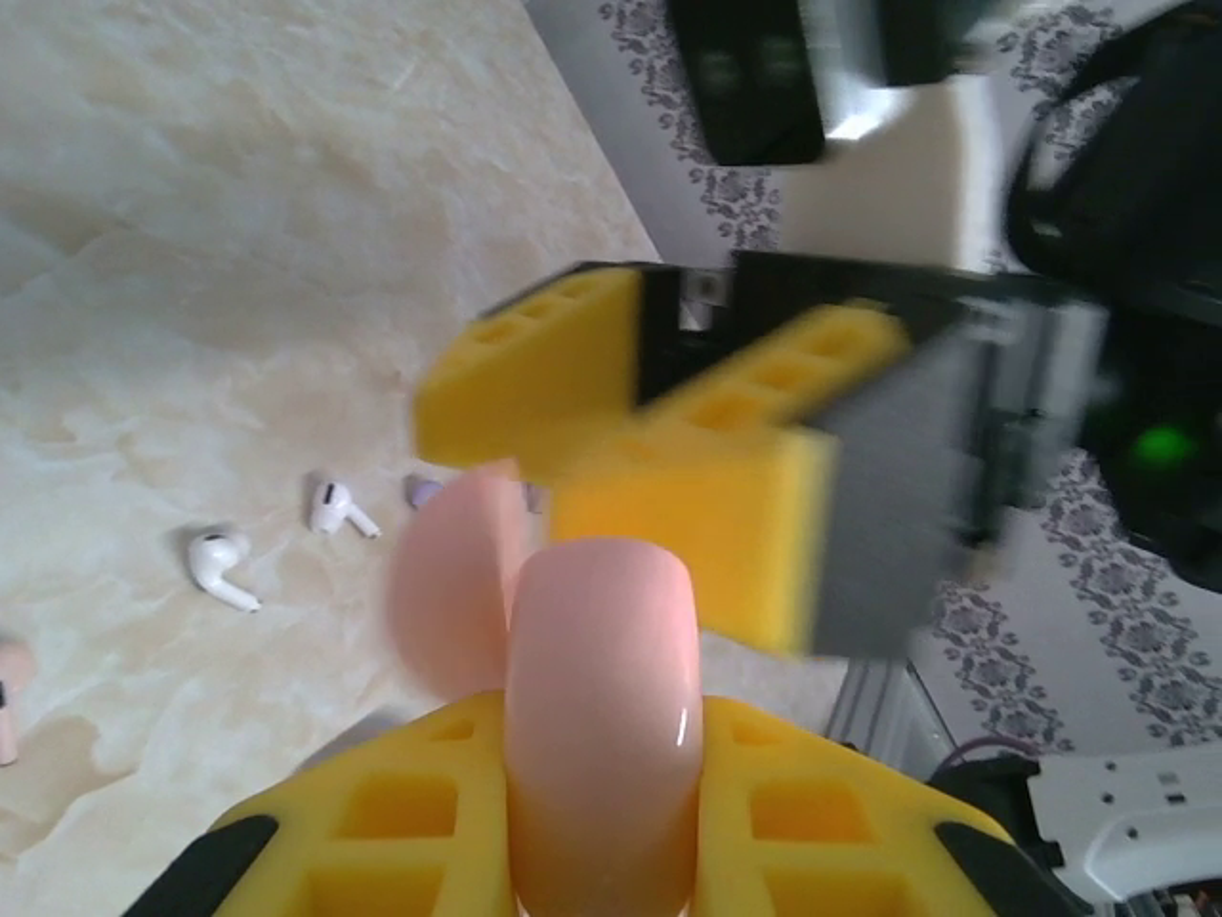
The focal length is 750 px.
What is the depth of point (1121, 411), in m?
0.203
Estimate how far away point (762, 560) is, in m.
0.100
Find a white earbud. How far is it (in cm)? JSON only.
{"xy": [214, 553], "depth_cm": 25.9}
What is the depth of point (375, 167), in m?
0.429
